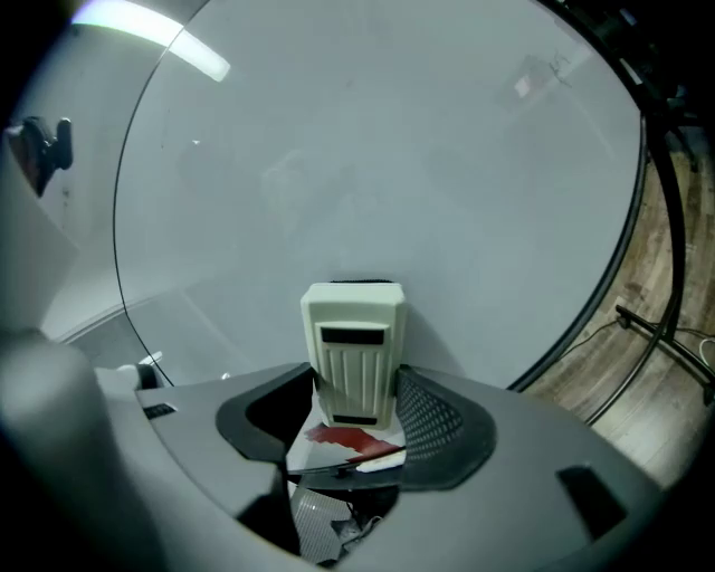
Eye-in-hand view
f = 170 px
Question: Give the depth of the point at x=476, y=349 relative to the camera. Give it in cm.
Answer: Estimated at 10.5 cm.

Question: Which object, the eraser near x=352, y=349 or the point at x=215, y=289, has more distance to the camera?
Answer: The point at x=215, y=289 is deeper.

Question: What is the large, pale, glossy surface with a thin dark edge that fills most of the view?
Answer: It looks like a whiteboard.

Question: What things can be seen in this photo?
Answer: A gripper holding a pale ridged block that looks like an eraser, a whiteboard, a black metal stand, cables, a wood-look floor and a reflected light.

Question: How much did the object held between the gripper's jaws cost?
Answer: Can't tell from the photo.

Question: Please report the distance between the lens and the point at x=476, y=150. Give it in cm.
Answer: Close to 7.2 cm.

